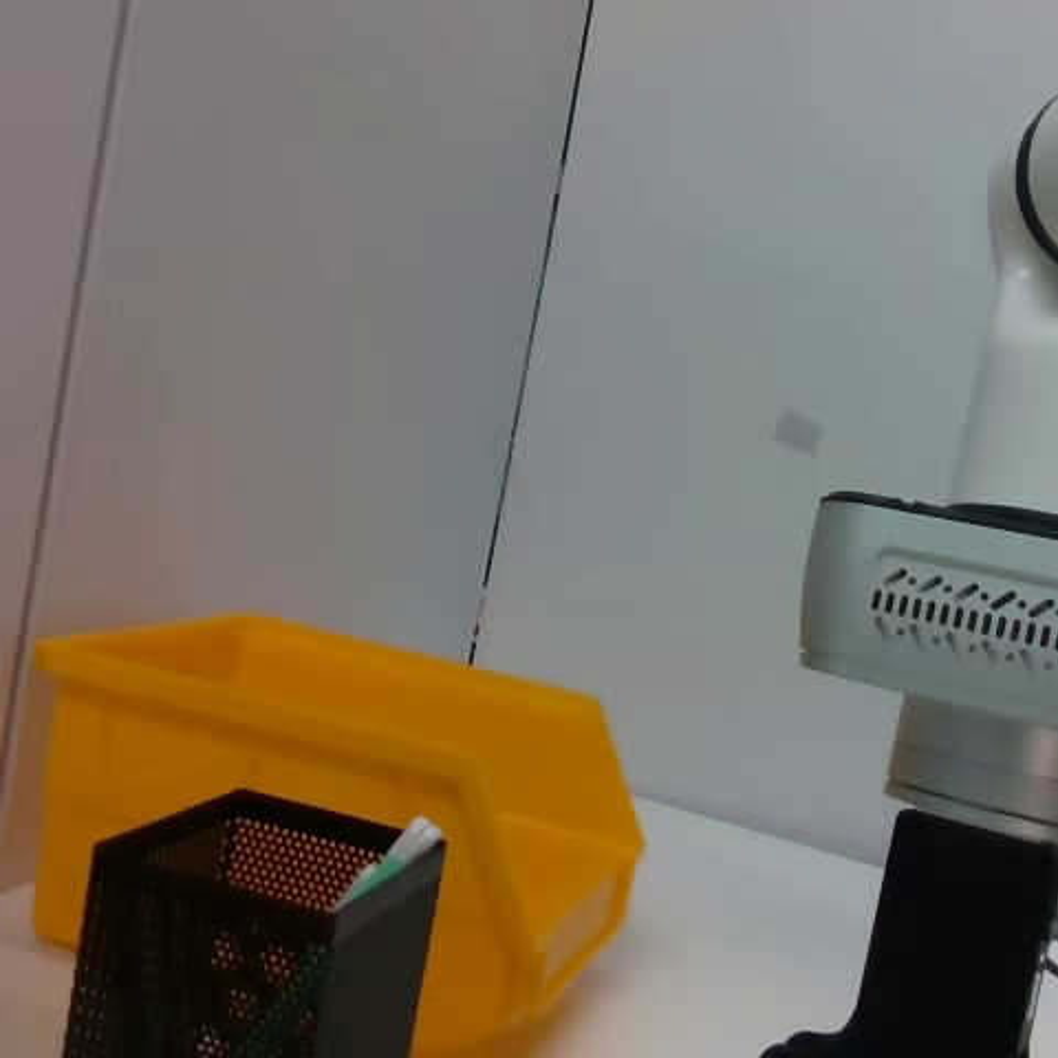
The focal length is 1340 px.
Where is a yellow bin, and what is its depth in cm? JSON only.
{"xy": [173, 715], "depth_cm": 49.6}
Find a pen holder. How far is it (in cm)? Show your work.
Location: (217, 953)
Edges: (84, 924), (430, 924)
Size in the image = 430 - 84 = 346 px
True size ≈ 9.2 cm
Distance = focal length × true size / size in the image = 1340 × 9.2 / 346 = 35.6 cm
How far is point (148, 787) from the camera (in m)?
0.50
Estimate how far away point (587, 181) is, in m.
0.90
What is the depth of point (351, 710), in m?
0.62
